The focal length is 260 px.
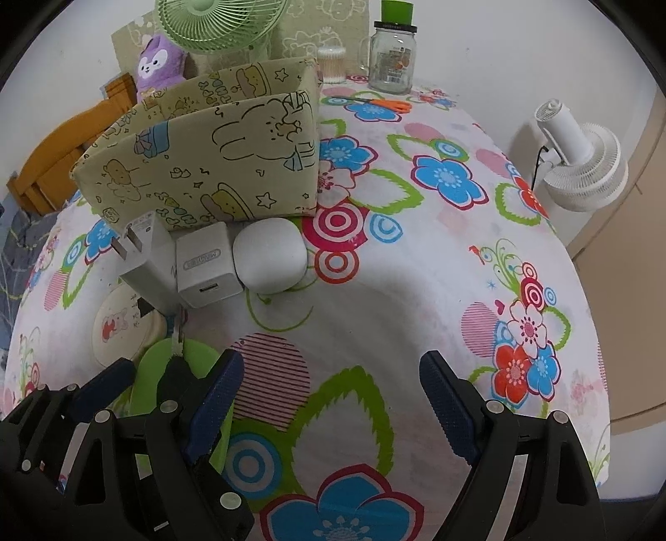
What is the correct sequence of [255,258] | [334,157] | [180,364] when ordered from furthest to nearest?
[334,157], [255,258], [180,364]

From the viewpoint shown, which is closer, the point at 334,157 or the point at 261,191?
the point at 261,191

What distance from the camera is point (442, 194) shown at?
0.671ft

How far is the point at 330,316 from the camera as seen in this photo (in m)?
0.151

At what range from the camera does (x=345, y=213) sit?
0.192m

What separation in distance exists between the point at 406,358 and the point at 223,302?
0.119 meters

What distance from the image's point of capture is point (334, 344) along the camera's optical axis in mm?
143

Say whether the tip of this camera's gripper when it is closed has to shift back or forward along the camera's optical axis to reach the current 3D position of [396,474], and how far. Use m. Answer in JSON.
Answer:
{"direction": "back", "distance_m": 0.024}

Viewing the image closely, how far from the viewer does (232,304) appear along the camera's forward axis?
0.157 m

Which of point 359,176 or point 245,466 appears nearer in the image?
point 245,466

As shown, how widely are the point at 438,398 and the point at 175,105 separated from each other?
351mm

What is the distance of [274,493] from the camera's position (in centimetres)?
10.0

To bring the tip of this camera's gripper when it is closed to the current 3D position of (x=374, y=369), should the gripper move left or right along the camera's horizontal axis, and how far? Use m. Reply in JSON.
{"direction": "right", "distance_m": 0.023}

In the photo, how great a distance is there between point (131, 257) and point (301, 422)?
5.19 inches

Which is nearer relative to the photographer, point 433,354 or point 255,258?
point 433,354

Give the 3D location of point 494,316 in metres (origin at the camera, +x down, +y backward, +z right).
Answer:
(0.021, -0.147, 0.110)

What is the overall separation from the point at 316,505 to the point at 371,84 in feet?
1.776

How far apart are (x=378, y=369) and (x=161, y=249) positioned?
0.146 meters

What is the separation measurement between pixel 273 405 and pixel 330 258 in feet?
0.329

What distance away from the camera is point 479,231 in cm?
18.4

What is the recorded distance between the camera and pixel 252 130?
0.390 feet

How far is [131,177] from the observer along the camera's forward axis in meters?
0.126

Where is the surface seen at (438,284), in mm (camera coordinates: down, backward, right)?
(0, -160, 71)

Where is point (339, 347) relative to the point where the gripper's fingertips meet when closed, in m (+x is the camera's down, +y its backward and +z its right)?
(-0.001, -0.013, 0.004)

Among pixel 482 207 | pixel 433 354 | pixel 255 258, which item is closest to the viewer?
pixel 433 354

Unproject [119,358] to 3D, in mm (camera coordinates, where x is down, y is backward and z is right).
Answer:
(50, -126, -146)

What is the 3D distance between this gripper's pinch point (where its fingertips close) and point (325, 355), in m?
0.012
